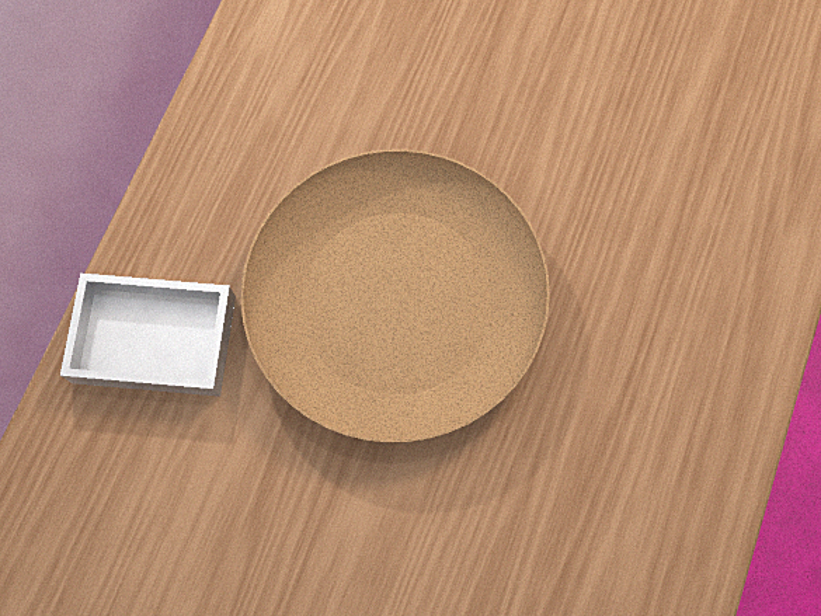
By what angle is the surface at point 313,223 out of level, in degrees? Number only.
25
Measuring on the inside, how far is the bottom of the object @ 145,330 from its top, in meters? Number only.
0.022
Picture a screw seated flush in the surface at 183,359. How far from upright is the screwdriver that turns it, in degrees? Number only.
0
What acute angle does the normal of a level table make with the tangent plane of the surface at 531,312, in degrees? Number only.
53
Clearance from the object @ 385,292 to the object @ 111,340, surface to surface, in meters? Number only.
0.012
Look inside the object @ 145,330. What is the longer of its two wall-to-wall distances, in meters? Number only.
0.109
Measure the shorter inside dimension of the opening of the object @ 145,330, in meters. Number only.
0.073
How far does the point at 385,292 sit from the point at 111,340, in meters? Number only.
0.226
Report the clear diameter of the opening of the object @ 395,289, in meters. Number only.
0.243
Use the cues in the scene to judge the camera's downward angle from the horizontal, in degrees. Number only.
73
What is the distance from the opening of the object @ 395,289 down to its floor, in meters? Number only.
0.032
